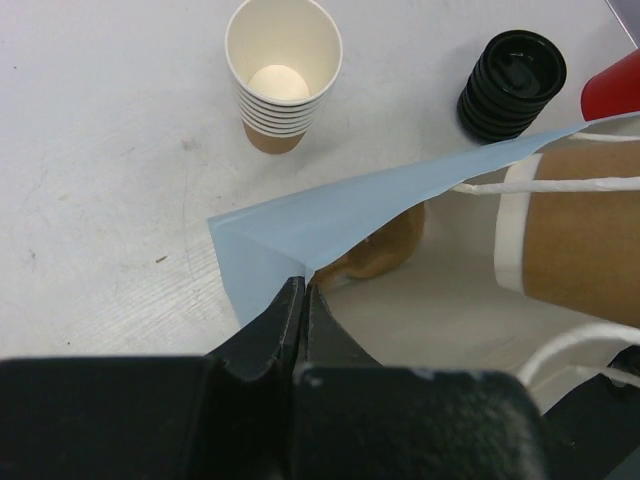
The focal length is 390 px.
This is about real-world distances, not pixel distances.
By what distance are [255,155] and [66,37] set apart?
242 mm

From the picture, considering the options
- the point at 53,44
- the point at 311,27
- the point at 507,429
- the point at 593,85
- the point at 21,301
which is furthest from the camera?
the point at 593,85

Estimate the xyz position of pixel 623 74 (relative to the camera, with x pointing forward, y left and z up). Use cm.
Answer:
(47.8, -37.6, 20.9)

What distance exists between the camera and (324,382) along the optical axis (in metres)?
0.032

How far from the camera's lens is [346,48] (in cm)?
48.4

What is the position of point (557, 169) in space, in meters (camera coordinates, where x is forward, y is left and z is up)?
(0.149, -0.092, 0.029)

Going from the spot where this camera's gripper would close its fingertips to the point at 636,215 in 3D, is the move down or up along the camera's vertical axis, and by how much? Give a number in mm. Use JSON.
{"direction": "up", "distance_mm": 27}

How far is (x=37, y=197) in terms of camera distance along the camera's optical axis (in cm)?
40.2

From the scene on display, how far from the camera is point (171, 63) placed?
44.4cm

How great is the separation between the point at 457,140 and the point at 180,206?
0.344 m

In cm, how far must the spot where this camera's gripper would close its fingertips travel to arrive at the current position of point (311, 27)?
25.2

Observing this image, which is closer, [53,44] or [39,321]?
[39,321]

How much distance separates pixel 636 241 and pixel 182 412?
0.151 meters

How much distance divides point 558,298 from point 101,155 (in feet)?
1.433

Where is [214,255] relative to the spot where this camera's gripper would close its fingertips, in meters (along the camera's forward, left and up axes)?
(0.276, 0.107, 0.005)

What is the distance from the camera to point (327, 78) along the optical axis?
1.041ft

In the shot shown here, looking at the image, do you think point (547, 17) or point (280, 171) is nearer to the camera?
point (280, 171)

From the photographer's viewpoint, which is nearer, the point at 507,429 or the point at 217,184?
the point at 507,429

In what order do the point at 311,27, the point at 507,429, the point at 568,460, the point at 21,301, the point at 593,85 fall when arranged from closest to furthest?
1. the point at 507,429
2. the point at 311,27
3. the point at 21,301
4. the point at 568,460
5. the point at 593,85

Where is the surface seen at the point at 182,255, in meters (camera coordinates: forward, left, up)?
(0.421, 0.145, -0.012)

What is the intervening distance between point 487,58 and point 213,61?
30.4 centimetres

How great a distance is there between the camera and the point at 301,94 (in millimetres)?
373

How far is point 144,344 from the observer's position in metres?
0.403

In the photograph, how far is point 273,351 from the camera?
8.2 centimetres

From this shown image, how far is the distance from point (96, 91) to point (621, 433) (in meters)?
0.742

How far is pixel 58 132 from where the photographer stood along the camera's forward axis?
0.413 m

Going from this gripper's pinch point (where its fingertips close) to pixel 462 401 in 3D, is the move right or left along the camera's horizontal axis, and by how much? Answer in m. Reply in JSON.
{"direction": "right", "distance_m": 0.017}
